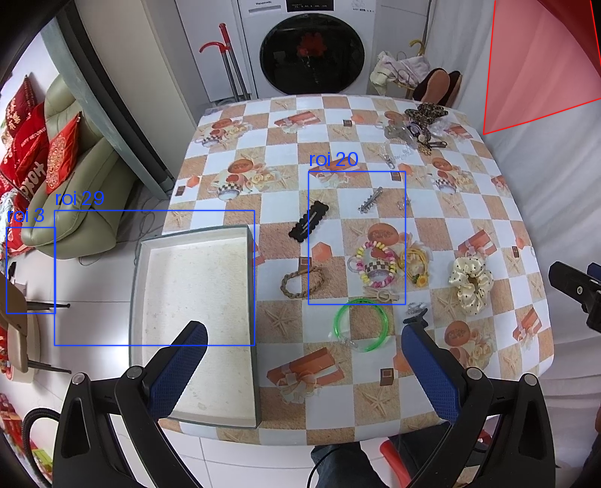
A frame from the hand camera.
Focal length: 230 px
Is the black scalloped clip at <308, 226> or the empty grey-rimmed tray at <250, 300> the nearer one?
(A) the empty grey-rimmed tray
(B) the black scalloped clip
A
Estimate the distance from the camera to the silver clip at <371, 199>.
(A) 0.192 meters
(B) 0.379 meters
B
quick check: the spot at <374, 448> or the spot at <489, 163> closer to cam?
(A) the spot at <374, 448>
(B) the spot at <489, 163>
B
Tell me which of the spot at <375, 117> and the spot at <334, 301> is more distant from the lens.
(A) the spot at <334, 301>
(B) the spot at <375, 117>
B
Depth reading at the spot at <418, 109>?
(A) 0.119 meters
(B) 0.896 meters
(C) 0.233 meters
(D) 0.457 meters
D
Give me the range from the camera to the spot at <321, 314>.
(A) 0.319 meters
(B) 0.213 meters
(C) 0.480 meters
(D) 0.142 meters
A
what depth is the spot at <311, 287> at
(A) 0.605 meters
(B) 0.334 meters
B
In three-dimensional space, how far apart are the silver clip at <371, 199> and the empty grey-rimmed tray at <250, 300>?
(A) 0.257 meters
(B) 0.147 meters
A
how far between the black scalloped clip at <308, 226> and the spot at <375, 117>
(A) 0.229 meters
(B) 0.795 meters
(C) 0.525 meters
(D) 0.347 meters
D
